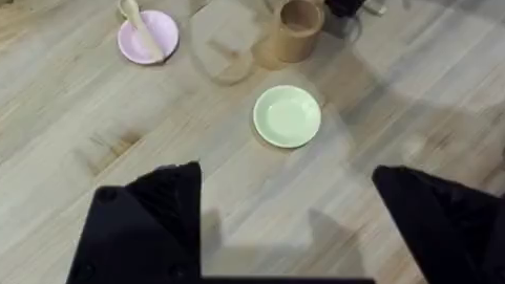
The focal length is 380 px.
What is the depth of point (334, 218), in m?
0.43
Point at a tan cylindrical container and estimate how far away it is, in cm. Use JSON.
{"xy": [297, 27], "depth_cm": 47.8}
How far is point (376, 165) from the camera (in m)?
0.44
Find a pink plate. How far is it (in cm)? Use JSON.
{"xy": [162, 41], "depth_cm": 49.9}
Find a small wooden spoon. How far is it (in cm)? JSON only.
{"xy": [139, 26], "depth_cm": 50.3}
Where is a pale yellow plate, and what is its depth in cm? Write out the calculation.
Pixel: (288, 117)
Edges: (252, 116), (320, 116)
Span in pixels = 320 - 252 = 68 px
True span ≈ 8.0 cm
Depth = focal length × true span / span in pixels = 380 × 8.0 / 68 = 44.7 cm
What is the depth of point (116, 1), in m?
0.53
